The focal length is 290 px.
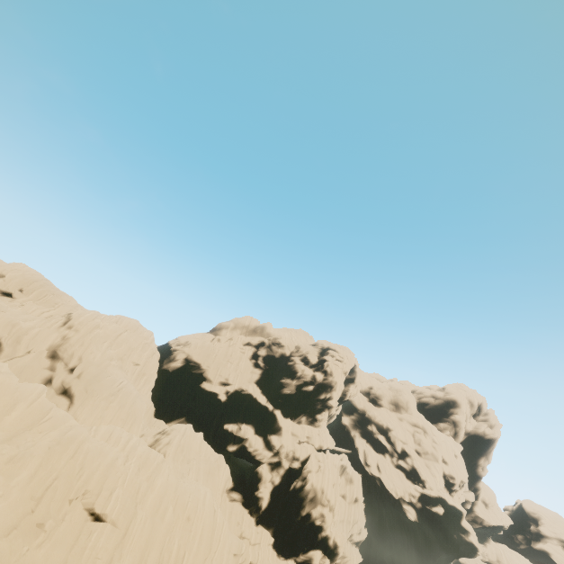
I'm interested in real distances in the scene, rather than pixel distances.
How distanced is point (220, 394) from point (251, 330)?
65.9 feet

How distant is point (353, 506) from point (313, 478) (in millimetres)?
12890

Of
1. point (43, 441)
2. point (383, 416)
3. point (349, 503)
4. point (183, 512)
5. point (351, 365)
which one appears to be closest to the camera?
point (43, 441)

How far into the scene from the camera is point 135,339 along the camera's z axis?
50098 millimetres

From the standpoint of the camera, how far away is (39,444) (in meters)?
19.0

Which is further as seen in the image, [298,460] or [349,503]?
[349,503]

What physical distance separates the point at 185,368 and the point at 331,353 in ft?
96.1

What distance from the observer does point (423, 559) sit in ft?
158

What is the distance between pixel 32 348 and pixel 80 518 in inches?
874

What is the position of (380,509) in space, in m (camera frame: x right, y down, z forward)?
(18.25, 42.34, 52.97)

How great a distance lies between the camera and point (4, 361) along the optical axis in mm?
31590

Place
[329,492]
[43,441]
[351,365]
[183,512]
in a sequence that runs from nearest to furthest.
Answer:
[43,441]
[183,512]
[329,492]
[351,365]

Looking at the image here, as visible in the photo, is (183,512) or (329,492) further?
(329,492)

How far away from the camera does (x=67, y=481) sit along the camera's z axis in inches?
761

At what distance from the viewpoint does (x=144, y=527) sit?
21390 mm

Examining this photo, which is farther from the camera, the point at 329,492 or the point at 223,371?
the point at 223,371

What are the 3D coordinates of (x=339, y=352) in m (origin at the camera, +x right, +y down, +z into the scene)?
(12.31, 15.41, 61.51)

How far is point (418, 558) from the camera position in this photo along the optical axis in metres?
48.1

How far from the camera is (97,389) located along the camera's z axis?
106 ft

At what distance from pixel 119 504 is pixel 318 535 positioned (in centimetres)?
3495

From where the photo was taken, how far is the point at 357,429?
68.5 meters

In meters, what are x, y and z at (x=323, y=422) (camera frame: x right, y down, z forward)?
(7.68, 26.41, 53.39)

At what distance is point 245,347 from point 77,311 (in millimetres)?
33082
